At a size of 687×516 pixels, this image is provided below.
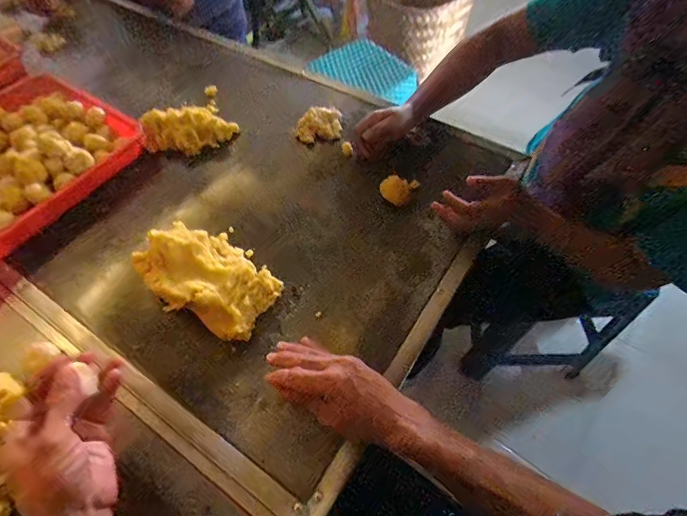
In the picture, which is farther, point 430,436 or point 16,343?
point 16,343

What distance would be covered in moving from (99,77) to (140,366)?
0.882 metres

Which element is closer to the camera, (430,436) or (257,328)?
(430,436)

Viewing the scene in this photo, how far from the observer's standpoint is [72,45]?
941 millimetres

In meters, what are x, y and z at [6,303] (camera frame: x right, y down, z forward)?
(-0.446, 0.059, 0.511)

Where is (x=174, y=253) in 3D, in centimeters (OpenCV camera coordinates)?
(-19.8, -0.5, 45.3)

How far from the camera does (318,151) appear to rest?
0.653 metres

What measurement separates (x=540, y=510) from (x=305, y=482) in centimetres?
23.1

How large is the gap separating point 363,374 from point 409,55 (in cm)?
164.8

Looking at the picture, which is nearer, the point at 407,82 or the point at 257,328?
the point at 257,328

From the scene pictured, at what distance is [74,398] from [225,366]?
0.161 m

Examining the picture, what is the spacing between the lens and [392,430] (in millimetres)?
392

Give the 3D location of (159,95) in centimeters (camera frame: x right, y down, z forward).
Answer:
(-48.0, -42.5, 100.9)

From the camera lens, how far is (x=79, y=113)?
0.637 m

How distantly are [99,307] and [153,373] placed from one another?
0.131 meters

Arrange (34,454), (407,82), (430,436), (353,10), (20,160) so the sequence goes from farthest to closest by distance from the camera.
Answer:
(353,10)
(407,82)
(20,160)
(430,436)
(34,454)

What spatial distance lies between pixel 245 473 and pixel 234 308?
7.13 inches

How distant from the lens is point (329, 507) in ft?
1.266

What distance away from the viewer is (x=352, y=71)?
51.28 inches

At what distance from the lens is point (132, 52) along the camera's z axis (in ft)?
3.104

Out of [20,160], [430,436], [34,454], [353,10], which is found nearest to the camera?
[34,454]

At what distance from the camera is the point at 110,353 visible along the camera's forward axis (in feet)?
1.565

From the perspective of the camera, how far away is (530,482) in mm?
402
